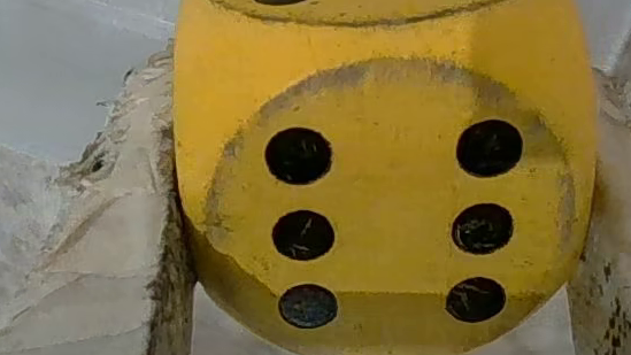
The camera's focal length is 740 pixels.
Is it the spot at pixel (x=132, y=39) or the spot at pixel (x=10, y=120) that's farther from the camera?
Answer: The spot at pixel (x=132, y=39) is the farther one.
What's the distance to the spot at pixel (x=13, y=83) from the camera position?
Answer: Roughly 27.4 centimeters from the viewpoint.
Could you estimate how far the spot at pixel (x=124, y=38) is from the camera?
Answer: I'd say 30.1 centimeters.
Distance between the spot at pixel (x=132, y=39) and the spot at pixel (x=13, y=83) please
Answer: roughly 5.1 centimeters
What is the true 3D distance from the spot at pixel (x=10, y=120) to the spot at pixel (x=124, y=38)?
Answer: About 6.6 centimeters.
